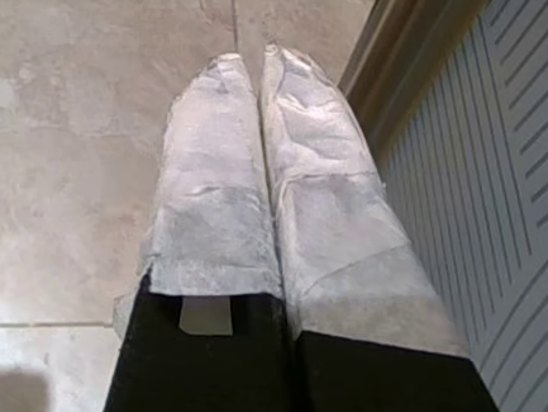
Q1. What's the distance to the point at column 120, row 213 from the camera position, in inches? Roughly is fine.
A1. About 31 inches

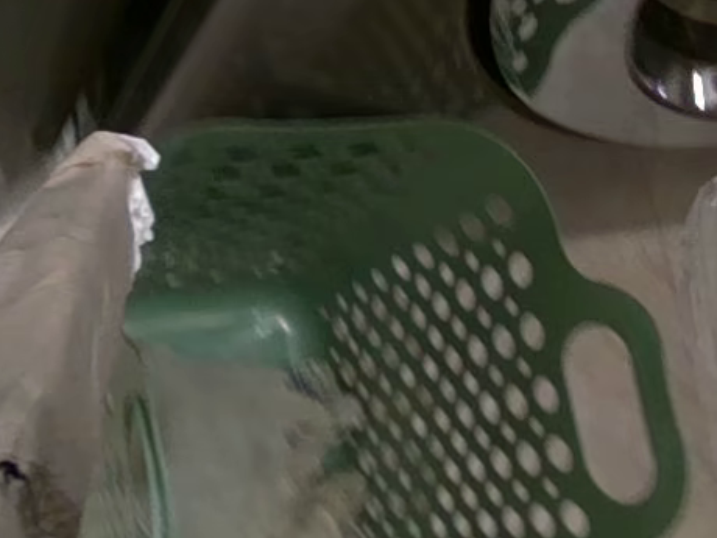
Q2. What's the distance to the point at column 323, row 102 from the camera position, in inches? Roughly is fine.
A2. About 23 inches

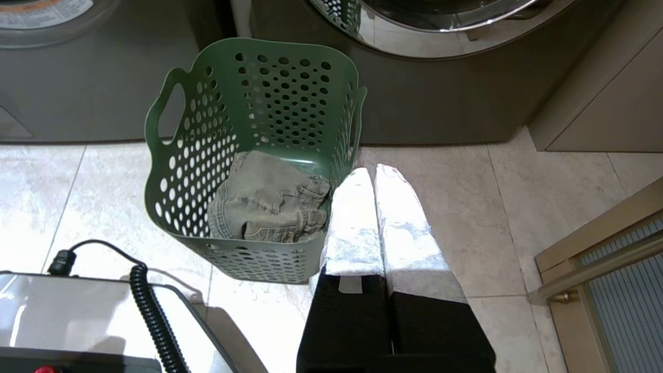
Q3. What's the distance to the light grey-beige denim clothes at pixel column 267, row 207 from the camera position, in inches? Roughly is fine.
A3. About 27 inches

